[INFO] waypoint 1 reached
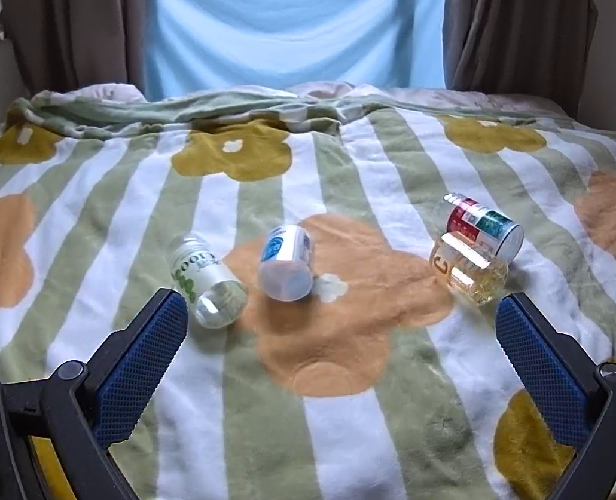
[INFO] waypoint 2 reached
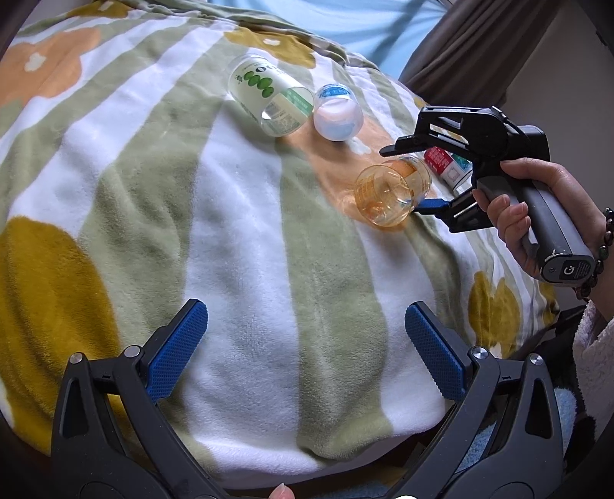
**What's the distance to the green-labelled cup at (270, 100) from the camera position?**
It's about 19.4 centimetres away.

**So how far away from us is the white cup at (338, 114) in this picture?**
24.4 centimetres.

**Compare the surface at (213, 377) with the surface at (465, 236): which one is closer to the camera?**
The surface at (213, 377).

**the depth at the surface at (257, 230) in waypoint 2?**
Approximately 15.7 centimetres.

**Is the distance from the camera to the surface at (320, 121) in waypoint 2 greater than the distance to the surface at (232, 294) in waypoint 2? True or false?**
true

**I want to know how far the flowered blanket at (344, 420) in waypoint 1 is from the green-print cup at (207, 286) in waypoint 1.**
Looks like 18.8 centimetres.

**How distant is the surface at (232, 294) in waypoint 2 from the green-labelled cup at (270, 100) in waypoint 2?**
17.5 centimetres

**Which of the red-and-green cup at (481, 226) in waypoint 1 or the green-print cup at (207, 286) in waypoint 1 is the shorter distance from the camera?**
The green-print cup is the nearer one.

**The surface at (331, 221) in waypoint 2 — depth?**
Somewhere near 19.6 centimetres.

